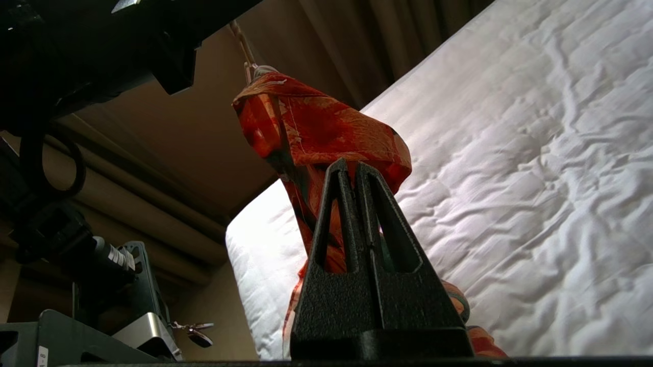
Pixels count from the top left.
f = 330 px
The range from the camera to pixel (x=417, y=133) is 0.82 m.
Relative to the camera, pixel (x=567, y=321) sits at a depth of 0.48 m.
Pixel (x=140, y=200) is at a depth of 1.40 m.
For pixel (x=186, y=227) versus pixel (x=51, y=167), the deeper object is pixel (x=186, y=227).
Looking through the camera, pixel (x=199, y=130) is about 1.55 m away.
